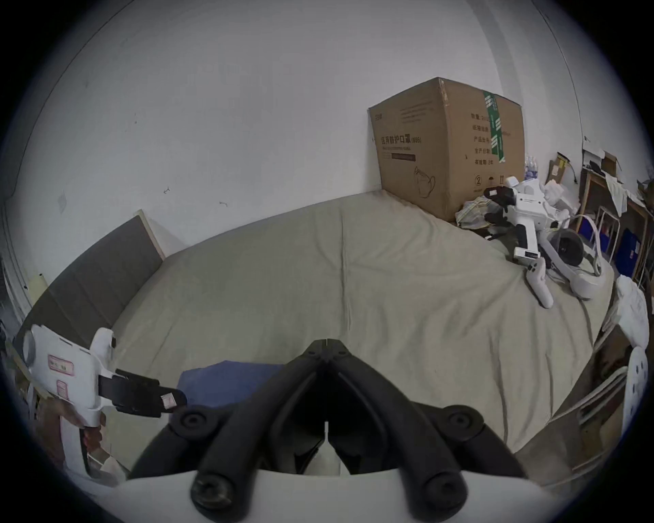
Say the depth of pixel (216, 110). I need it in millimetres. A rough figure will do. 692 millimetres.
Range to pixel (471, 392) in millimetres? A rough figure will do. About 172 millimetres from the camera.
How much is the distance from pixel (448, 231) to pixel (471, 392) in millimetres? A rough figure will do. Best guess: 481 millimetres.
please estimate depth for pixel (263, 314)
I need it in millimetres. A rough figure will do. Roughly 395 millimetres from the viewpoint.
